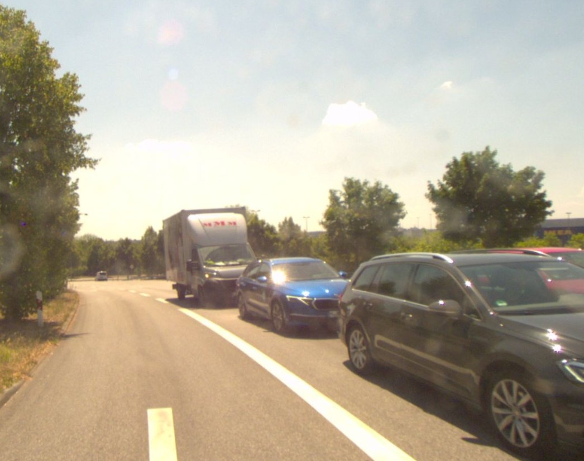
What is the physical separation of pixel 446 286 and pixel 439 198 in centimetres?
3400

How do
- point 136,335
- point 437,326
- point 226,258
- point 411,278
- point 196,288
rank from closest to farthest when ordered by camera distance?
point 437,326, point 411,278, point 136,335, point 196,288, point 226,258

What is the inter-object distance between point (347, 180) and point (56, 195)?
119 ft

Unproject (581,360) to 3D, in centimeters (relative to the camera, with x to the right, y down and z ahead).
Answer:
(189, 90, 393)

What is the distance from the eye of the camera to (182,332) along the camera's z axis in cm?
1100

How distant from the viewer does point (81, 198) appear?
22.8 metres

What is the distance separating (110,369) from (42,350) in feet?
7.60

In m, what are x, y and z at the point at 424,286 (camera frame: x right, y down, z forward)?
(1.29, 0.60, 5.70)

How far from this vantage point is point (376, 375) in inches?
233

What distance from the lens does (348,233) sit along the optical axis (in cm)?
4881

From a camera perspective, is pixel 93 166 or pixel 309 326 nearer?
pixel 309 326

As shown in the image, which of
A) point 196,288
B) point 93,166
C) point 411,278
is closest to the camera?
point 411,278

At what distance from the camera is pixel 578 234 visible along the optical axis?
50979 millimetres

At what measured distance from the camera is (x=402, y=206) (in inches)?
1782

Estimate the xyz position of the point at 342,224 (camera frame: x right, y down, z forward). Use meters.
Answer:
(3.76, -0.40, 45.89)

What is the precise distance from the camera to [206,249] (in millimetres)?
16602

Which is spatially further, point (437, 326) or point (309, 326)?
point (309, 326)

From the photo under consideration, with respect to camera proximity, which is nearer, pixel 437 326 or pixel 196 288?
pixel 437 326

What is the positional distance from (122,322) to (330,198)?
35.5m

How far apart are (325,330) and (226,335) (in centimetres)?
233

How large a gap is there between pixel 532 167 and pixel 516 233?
4.38 metres

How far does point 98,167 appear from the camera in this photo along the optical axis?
41.5ft

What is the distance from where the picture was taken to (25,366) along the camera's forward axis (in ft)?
23.4
